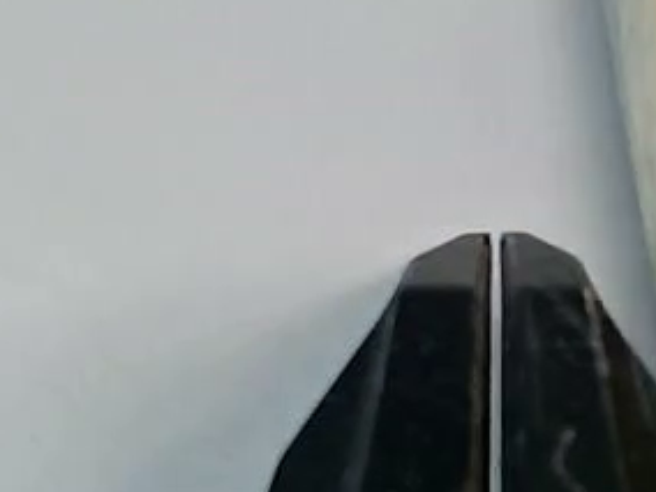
From where this photo was taken, how far away is the point at [158, 467]?
a. 106 mm
b. 56 mm
a
From where this photo was taken, how far away is the point at [463, 93]?
a. 195 mm
b. 107 mm
b
From where this photo was taken, how far away is the point at [303, 252]?
a. 75 mm
b. 35 mm
c. 108 mm
d. 51 mm
c
From where this photo was taken, how far away is the point at [405, 405]?
a. 65 mm
b. 16 mm
c. 26 mm
d. 41 mm
a
From where this photo was taken, how far away is the point at [315, 322]?
a. 211 mm
b. 422 mm
c. 844 mm
d. 105 mm
d
